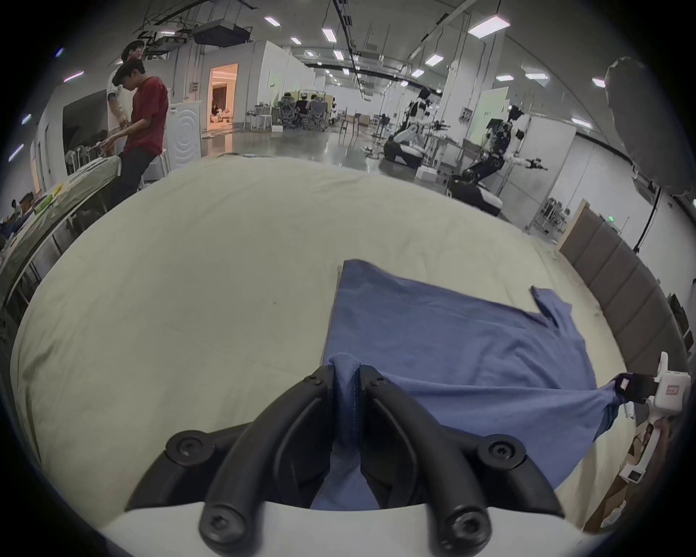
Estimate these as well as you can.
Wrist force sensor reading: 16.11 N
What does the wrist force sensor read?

The wrist force sensor reads 16.11 N.

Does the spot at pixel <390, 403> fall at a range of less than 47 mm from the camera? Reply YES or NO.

NO

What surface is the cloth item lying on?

A bed with a pale sheet

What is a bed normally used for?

A bed is normally used for sleeping or resting.

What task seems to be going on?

Folding a garment

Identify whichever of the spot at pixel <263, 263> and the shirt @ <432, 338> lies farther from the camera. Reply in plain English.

The spot at pixel <263, 263> is the more distant one.

